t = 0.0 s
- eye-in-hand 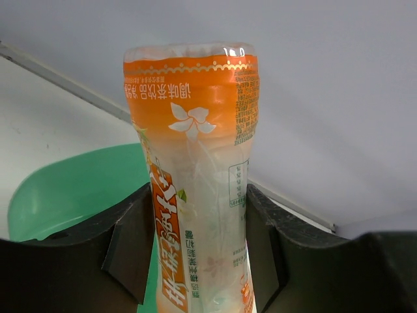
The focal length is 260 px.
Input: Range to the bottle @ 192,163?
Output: around 4.1 inches
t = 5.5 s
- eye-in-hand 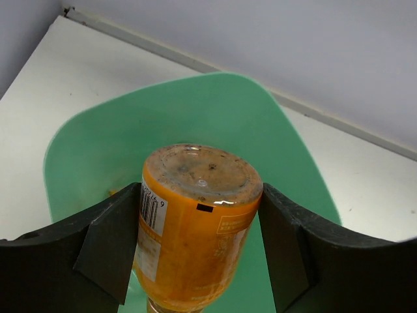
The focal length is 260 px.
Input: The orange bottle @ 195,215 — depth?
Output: around 4.3 inches
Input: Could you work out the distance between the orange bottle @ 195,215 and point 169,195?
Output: around 0.5 inches
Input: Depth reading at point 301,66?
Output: around 19.8 inches
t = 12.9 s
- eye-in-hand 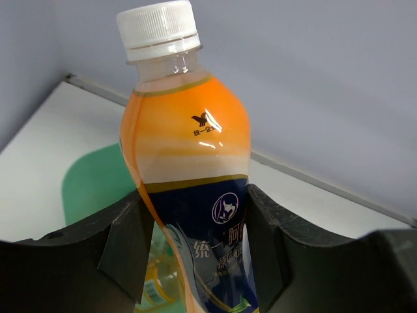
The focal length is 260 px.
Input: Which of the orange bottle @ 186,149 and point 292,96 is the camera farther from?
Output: point 292,96
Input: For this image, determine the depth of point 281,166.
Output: around 29.0 inches
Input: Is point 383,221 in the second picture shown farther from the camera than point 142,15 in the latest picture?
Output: yes
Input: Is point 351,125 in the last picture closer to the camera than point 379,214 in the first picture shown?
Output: yes
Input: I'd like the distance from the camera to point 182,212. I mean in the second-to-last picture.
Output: around 4.3 inches
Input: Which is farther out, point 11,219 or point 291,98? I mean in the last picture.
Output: point 291,98
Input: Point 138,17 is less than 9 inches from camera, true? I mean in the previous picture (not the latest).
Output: no
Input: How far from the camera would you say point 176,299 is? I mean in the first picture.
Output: around 5.3 inches
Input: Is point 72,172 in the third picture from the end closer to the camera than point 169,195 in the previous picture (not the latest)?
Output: no
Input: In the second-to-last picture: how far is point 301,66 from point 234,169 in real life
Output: around 17.4 inches
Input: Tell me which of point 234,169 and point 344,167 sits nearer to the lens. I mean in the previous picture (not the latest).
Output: point 234,169
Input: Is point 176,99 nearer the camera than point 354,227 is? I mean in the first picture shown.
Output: yes
